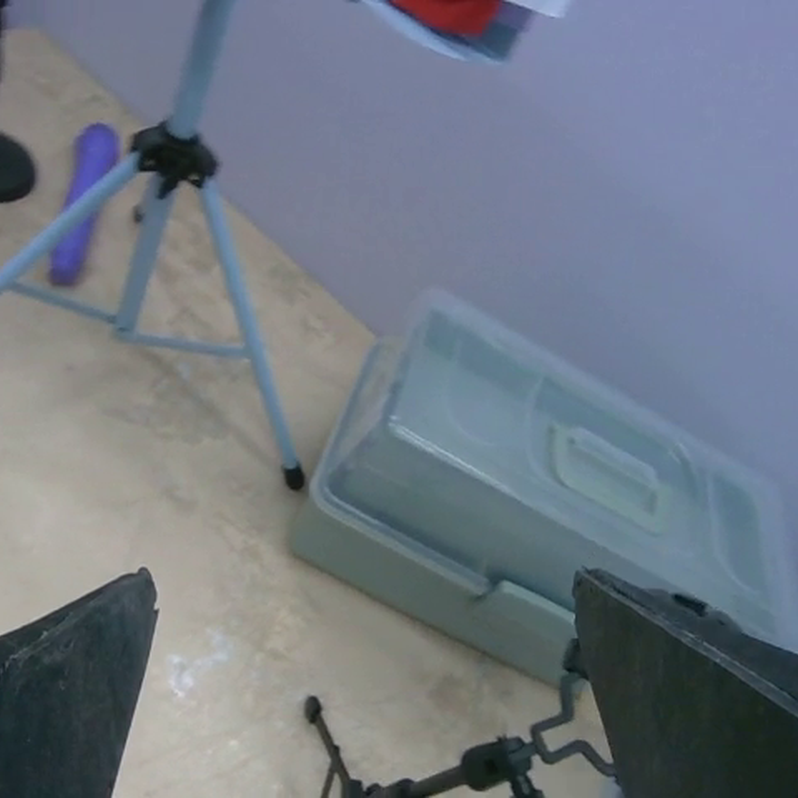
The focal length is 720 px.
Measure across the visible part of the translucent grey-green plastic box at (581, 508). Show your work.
Physical span ≈ 26.6 cm
Edges: (502, 661), (636, 405)
Apparent span = √((636 − 502)² + (661 − 405)²) = 289 px
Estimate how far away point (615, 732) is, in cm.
12.0
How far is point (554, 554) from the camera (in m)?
0.559
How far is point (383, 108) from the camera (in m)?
0.754
